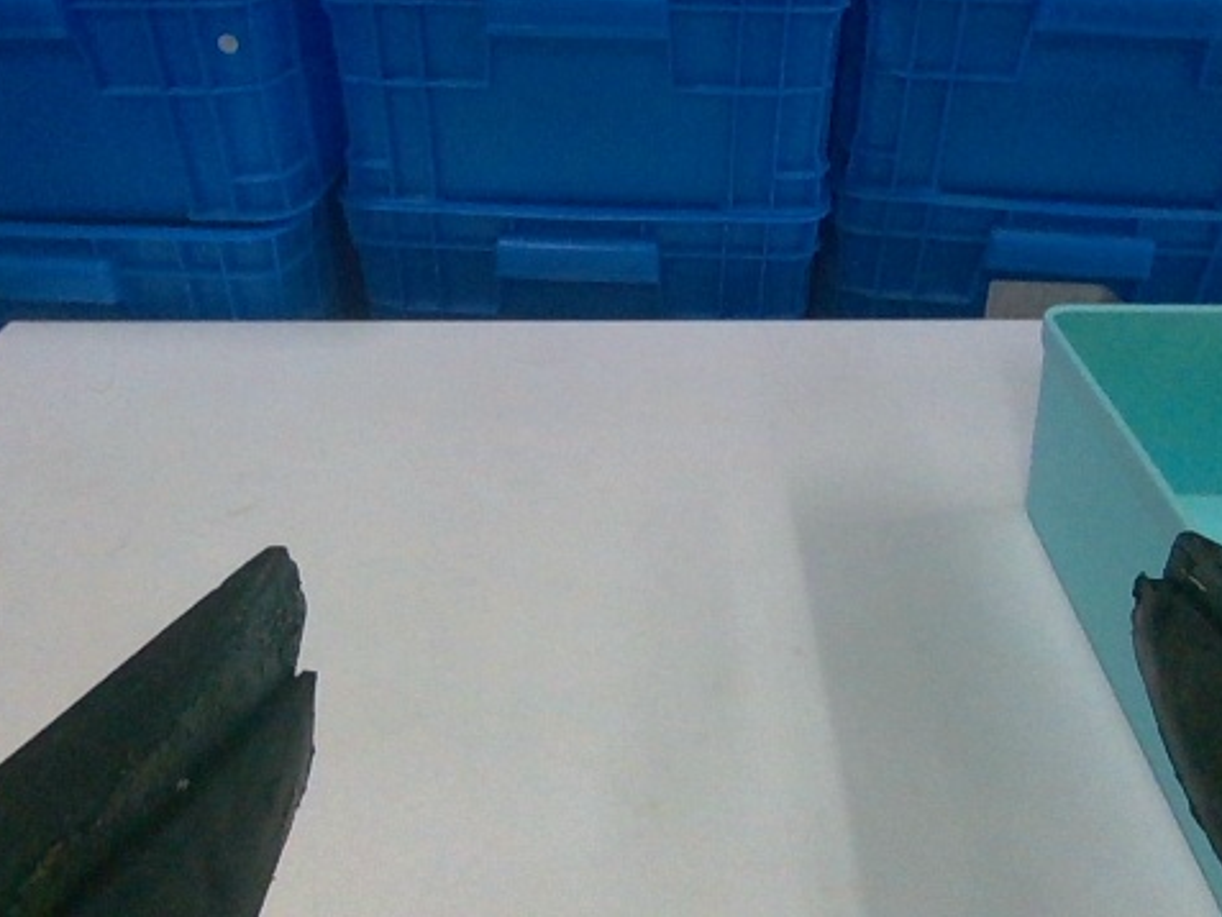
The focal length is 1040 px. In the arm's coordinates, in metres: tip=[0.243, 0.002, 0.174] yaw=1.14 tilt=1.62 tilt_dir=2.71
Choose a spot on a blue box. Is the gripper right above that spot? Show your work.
Blue box: at (1079, 459)
Where the gripper would land: below the picture
Error right in the picture ~ 0.167 m
Error up in the picture ~ 0.263 m
Picture right, in the arm's axes = (cos(yaw), sin(yaw)) = (cos(1.14), sin(1.14)) = (0.418, 0.909)
Picture up, in the arm's axes = (-sin(yaw), cos(yaw)) = (-0.909, 0.418)
Move = error right * picture right + error up * picture up = 0.167 * (0.418, 0.909) + 0.263 * (-0.909, 0.418) = (-0.169, 0.262) m
New position = tip + move = (0.243, 0.002) + (-0.169, 0.262) = (0.074, 0.264) m
Distance to move = sqrt((-0.169)**2 + 0.262**2) = 0.312 m
Lined up (within 0.02 m)? 0.312 >= 0.02, so no
